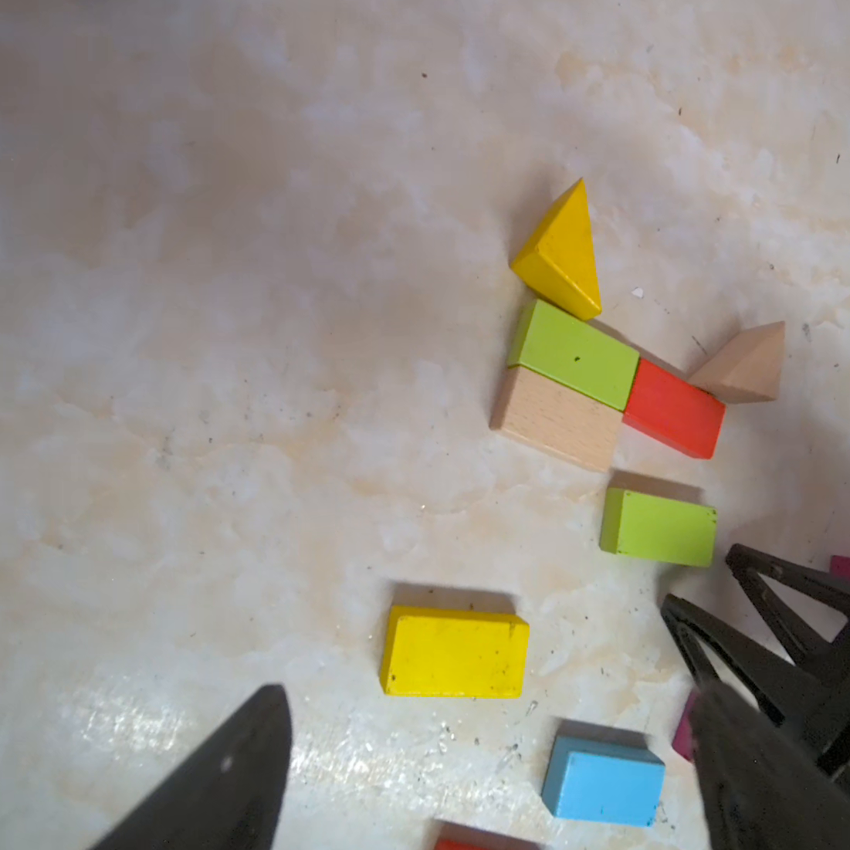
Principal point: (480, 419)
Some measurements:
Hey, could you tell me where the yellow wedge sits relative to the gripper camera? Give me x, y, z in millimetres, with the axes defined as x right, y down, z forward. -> (30, -66, 225)
